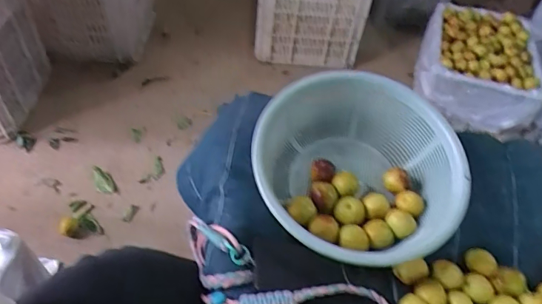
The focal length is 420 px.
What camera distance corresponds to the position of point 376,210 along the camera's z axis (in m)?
0.519

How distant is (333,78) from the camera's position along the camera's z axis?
54.3 cm

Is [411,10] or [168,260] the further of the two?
[411,10]

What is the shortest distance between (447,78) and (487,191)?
58.6cm

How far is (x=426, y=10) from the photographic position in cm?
163.5

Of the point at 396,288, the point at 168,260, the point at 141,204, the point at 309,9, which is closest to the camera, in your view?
the point at 168,260

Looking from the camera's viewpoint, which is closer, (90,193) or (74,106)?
(90,193)

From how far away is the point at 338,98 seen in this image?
554 millimetres

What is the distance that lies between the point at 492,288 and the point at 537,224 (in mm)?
115

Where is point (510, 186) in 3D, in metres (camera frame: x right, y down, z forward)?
(0.318, 0.045, 0.555)

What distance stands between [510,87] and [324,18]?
621 mm

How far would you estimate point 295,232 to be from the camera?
449 millimetres

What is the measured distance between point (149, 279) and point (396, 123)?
37.7 centimetres

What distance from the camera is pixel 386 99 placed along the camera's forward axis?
565 mm

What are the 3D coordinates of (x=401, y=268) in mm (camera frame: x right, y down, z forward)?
(150, 135, 481)

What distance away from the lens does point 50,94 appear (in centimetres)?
140.2

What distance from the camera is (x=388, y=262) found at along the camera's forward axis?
43.7 cm

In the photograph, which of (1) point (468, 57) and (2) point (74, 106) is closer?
(1) point (468, 57)

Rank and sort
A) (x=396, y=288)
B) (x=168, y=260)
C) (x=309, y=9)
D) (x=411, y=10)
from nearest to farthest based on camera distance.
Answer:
(x=168, y=260) → (x=396, y=288) → (x=309, y=9) → (x=411, y=10)

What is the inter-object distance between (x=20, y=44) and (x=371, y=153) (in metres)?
1.159

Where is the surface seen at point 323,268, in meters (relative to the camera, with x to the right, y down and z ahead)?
(0.060, 0.131, 0.472)

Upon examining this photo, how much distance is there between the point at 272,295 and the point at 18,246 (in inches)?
19.25

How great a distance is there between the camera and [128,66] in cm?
156.9
